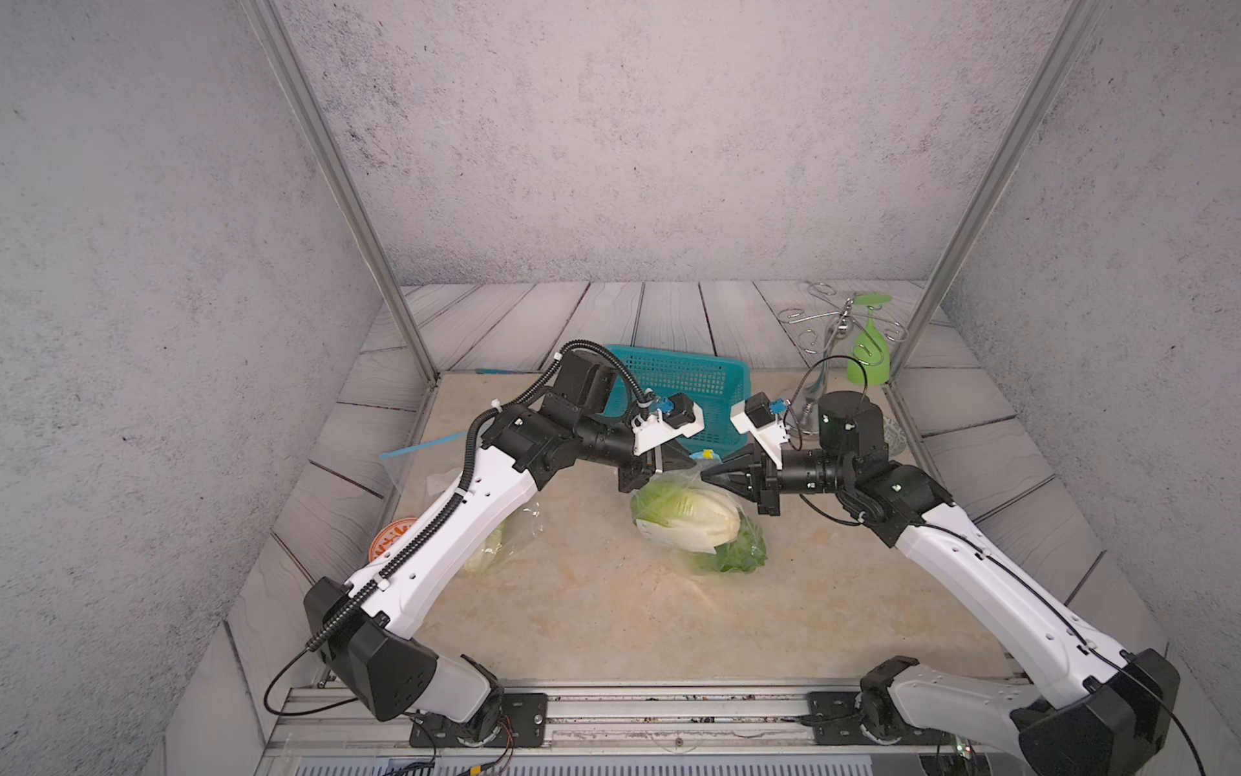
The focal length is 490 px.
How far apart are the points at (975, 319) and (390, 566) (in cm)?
109.3
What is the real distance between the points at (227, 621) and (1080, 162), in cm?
139.3
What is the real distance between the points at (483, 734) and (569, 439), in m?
0.46
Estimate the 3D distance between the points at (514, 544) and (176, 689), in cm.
48.3
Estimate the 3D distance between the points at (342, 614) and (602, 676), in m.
0.51
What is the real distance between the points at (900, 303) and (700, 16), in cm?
72.7
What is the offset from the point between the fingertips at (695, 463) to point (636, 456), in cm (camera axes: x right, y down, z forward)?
-8.0, -1.6, -6.3
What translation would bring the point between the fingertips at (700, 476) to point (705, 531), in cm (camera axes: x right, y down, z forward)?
1.5, 8.9, 5.9
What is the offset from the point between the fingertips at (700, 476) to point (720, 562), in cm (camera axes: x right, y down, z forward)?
4.2, 14.5, 8.9
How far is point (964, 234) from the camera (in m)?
0.96
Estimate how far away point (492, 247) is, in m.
1.02
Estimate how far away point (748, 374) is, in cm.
108.8
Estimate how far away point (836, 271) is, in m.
1.07
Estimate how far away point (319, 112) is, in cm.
81.2
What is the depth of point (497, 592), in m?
0.88
